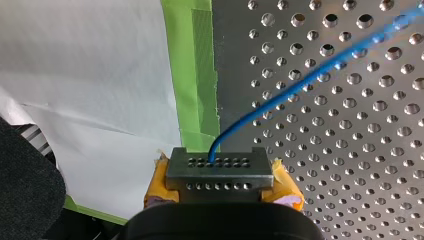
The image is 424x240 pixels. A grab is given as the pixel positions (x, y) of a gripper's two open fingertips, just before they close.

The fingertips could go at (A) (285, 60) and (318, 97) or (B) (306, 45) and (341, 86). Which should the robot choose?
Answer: A

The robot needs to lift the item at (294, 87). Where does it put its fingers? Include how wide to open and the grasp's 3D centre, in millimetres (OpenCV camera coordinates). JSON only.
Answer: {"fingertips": [[293, 63], [313, 93]], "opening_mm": 29, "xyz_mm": [66, -36, 221]}

